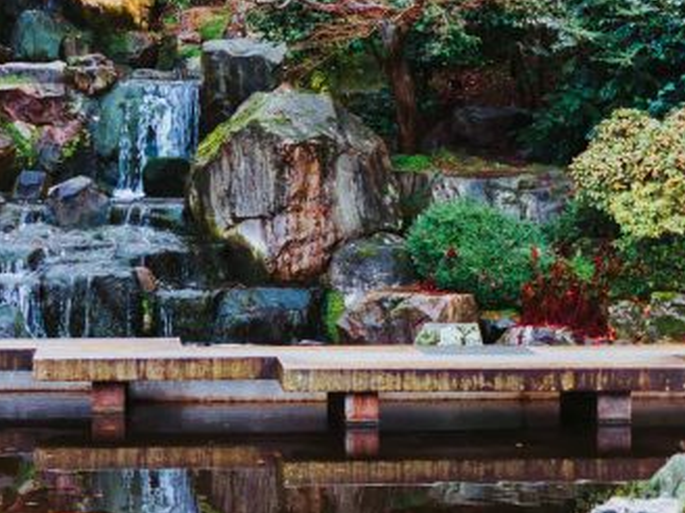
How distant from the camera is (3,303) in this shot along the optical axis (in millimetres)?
12318

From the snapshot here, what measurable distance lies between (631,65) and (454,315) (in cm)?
349

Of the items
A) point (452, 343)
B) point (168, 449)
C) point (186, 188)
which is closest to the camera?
point (168, 449)

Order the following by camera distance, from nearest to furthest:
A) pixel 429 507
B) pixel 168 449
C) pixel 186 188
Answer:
pixel 429 507
pixel 168 449
pixel 186 188

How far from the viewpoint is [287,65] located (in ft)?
51.0

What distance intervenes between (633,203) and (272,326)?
121 inches

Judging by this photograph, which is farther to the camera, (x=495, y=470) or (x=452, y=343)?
(x=452, y=343)

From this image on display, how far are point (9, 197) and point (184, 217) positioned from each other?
78.7 inches

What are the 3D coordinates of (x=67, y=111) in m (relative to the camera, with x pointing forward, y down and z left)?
(15.77, -1.56, 2.93)

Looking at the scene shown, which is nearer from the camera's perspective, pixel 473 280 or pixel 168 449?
pixel 168 449

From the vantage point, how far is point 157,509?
773cm

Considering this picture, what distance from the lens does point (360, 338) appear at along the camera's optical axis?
1236 centimetres

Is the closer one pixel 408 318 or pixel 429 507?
pixel 429 507

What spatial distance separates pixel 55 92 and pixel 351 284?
4.71 m

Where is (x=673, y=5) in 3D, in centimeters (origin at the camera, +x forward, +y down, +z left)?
(1363, -222, -289)

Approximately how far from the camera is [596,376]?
1027 centimetres

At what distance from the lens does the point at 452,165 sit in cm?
1459

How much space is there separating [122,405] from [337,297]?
297 cm

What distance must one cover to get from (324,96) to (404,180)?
1.07m

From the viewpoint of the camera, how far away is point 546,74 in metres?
15.7

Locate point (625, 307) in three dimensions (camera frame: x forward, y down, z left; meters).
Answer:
(12.28, 0.41, -2.23)

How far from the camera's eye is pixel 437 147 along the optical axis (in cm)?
1558

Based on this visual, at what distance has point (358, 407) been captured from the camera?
10.1 meters
